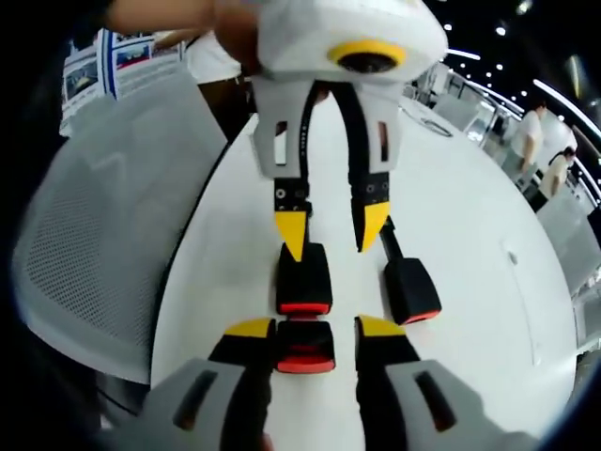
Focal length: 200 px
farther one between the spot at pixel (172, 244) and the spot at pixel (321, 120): spot at pixel (321, 120)
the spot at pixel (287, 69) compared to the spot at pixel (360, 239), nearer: spot at pixel (287, 69)
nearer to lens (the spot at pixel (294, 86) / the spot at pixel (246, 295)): spot at pixel (294, 86)
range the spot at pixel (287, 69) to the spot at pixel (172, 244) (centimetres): 23.5
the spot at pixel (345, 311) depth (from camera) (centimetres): 18.6
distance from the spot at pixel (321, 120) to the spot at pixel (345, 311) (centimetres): 50.0
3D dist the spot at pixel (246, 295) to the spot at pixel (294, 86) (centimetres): 18.2
